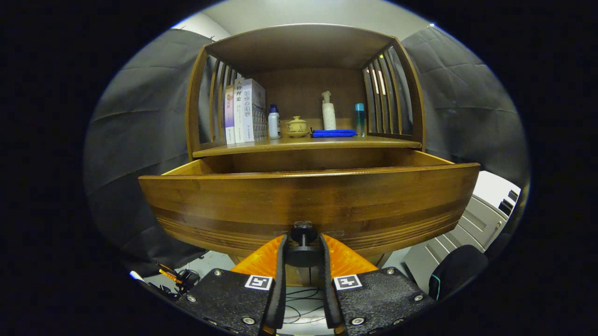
[request] Quick one: depth of point (215,236)? Answer in cm.
[reply] Approximately 15.7cm
[request] Let me know the depth of point (338,222). Answer in cm.
[reply] Approximately 14.4cm
[request] Let me check the distance from point (215,236) to point (329,136). Answer in cm.
[reply] Approximately 41.4cm
[request] Find the depth of point (418,155). Answer in cm.
[reply] Approximately 25.6cm
[request] Is point (209,194) in excess of 20cm from the lens? Reply YES or NO.
[reply] NO
